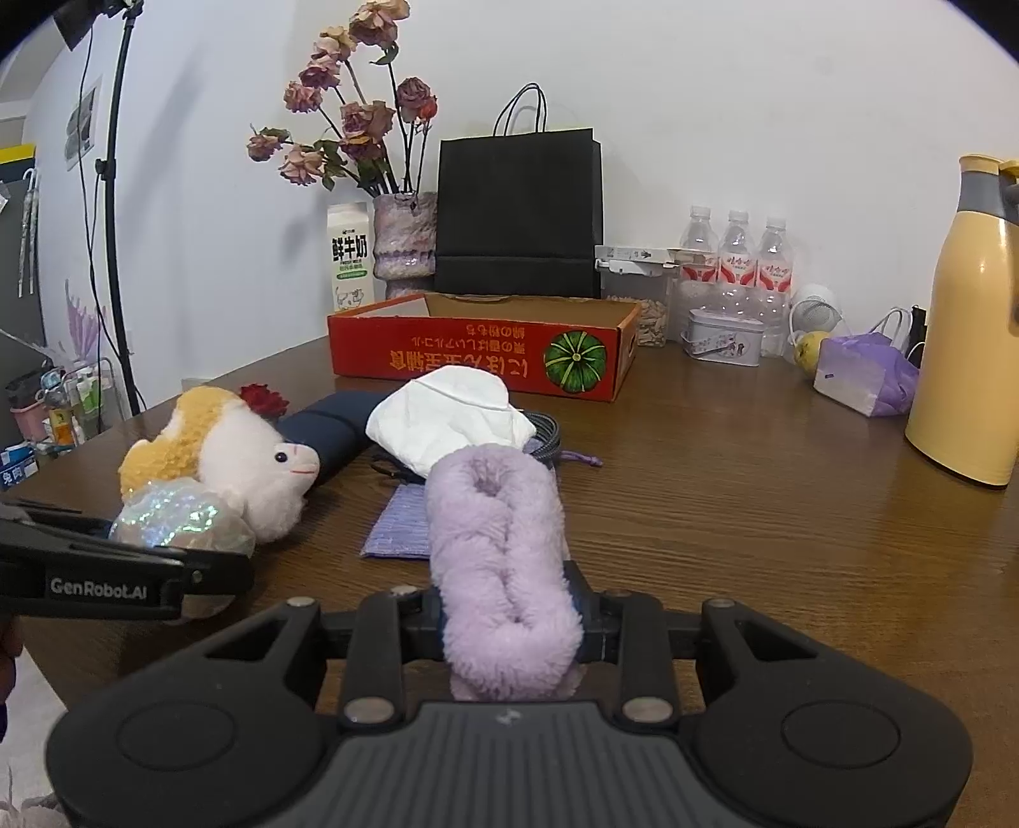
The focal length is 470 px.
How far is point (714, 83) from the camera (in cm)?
52.3
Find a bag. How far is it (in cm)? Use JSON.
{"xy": [518, 199], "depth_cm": 62.0}
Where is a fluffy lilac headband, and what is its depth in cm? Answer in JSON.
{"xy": [511, 639], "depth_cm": 9.0}
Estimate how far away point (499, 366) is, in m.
0.45
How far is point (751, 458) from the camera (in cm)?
32.5
